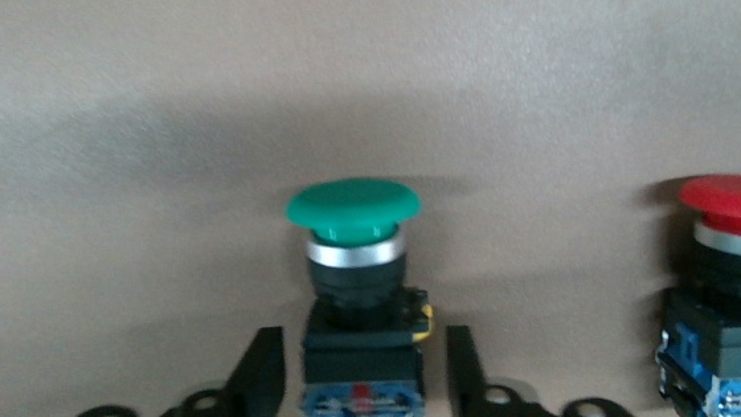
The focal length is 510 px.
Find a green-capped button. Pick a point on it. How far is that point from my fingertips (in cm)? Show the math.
Where the fingertips would meet: pixel (363, 351), depth ≈ 16.4 cm
Green-capped button: pixel (351, 212), depth ≈ 13.4 cm
Ahead = object depth - fingertip depth = 13.4 - 16.4 = -3.0 cm
Right of the fingertips ≈ -0.1 cm
Down from the fingertips ≈ -4.7 cm
Distance = sqrt(ahead^2 + right^2 + down^2) = sqrt((-3.0)^2 + (-0.1)^2 + (-4.7)^2) = 5.6 cm
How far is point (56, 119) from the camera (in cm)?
16.5
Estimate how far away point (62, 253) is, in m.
0.171
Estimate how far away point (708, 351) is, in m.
0.149
